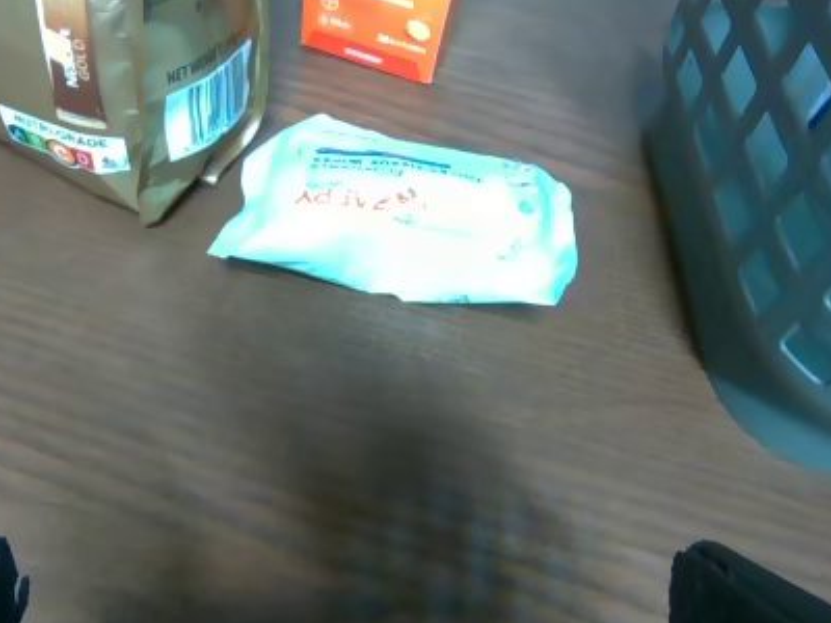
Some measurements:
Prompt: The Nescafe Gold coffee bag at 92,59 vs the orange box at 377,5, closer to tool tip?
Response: the Nescafe Gold coffee bag

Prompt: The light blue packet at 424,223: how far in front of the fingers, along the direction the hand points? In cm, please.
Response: 15.7cm

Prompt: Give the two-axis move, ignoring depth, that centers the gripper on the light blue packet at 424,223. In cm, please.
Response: right 2.8cm, up 0.5cm

